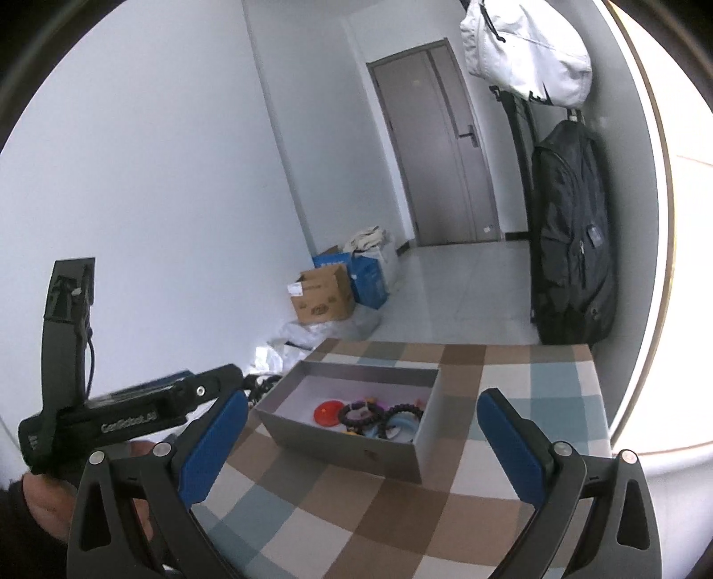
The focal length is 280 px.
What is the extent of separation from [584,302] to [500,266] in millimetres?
1499

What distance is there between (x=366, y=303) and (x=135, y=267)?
1.13 meters

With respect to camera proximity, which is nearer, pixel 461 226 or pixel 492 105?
pixel 492 105

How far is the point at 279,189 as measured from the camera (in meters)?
1.27

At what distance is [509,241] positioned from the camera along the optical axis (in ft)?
7.14

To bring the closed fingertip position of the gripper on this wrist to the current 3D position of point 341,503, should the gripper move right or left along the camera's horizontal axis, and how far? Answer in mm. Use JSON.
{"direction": "left", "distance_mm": 22}

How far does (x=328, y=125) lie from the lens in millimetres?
1593

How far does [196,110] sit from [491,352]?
4.521 feet

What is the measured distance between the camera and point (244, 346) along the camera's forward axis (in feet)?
3.71

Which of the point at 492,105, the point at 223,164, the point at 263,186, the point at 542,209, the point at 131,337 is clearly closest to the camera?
the point at 542,209

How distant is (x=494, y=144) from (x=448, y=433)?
2.41 meters

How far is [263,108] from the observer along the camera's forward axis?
1.10 m

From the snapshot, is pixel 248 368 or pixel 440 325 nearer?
pixel 248 368

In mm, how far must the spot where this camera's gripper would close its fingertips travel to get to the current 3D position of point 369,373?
175

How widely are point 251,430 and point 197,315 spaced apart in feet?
2.69

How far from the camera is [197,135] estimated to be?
83.7 centimetres

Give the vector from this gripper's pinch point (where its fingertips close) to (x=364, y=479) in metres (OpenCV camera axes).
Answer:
(-0.001, 0.125, 0.097)

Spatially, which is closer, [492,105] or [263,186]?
[263,186]

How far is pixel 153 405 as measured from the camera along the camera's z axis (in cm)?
9.9

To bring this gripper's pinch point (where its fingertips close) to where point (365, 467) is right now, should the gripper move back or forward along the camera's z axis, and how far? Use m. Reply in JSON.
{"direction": "forward", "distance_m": 0.097}

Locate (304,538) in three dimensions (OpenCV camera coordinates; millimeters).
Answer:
(-52, 198, 172)

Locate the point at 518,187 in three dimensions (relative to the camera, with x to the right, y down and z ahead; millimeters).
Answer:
(1316, -1042, 1903)

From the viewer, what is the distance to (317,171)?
1.53 m

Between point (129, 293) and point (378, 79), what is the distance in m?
2.66

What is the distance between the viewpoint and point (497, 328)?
3.632 feet

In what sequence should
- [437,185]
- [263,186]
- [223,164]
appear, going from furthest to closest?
[437,185] > [263,186] > [223,164]

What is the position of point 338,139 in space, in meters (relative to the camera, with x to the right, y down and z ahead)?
(-0.181, -1.217, 1.693)
